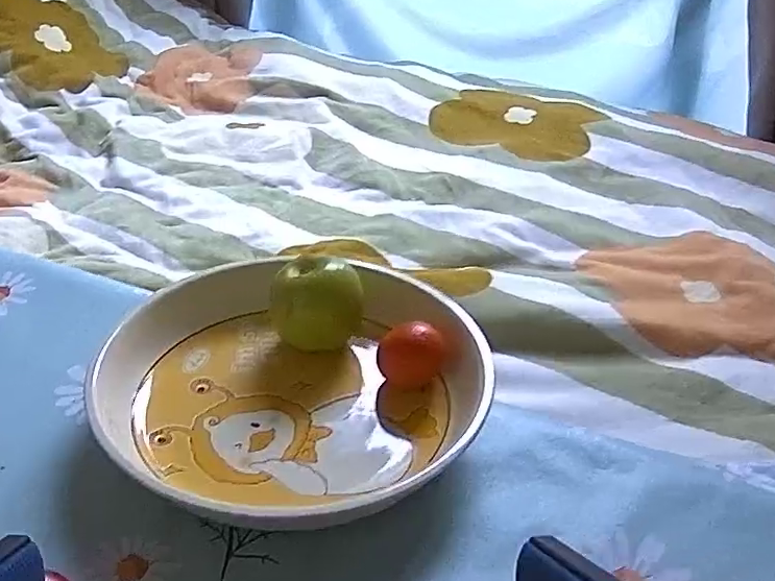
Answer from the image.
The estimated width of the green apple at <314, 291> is 0.05 m.
